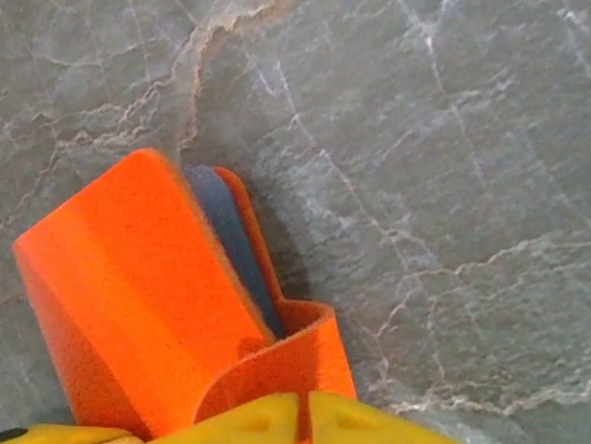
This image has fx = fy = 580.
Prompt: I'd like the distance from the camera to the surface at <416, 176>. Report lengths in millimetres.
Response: 95 mm

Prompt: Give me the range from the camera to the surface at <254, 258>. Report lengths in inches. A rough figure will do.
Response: 4 in

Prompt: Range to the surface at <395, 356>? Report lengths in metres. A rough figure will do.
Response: 0.10 m

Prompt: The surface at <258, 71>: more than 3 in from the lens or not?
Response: yes

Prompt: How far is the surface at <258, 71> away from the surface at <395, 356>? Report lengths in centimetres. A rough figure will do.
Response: 6 cm

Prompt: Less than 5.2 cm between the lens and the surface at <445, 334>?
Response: no

